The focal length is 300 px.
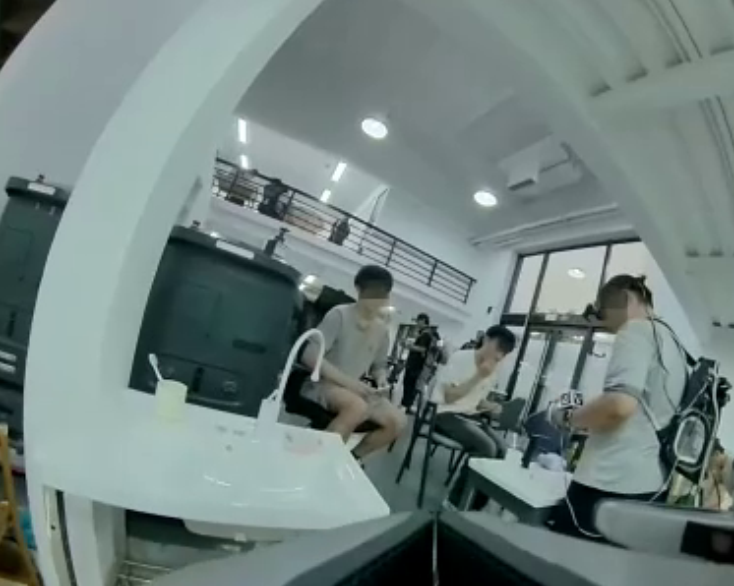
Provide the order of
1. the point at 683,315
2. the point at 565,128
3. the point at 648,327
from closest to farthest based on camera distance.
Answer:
the point at 648,327 → the point at 565,128 → the point at 683,315

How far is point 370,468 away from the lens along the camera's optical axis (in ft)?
6.007

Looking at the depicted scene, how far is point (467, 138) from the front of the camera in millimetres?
5397

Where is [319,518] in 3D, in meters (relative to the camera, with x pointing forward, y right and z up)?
(0.483, -0.114, -0.432)

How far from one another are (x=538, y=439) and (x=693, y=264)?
8.060 ft

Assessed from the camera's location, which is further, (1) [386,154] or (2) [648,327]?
(1) [386,154]

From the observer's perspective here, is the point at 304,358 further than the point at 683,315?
No

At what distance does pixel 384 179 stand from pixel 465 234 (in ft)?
8.266

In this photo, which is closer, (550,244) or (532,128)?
(532,128)

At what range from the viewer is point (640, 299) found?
0.841 meters

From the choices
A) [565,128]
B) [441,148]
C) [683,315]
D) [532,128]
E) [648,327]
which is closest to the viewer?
[648,327]

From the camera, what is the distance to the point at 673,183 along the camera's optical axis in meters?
1.374

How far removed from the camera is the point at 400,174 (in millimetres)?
6377

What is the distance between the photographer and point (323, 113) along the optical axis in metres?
5.502

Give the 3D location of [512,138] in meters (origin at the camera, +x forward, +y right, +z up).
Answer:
(4.956, 2.486, 2.970)

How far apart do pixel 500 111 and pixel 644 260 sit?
11.487 ft

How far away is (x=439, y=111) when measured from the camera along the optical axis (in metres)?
5.040

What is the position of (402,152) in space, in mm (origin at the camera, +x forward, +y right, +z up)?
(6041, 631, 2891)

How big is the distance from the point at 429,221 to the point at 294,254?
335.0 cm

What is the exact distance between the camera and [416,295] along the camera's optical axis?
22.618 ft

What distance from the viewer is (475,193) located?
6.455 m

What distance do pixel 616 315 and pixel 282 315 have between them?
1268mm

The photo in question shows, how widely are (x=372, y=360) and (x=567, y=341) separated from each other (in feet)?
15.546
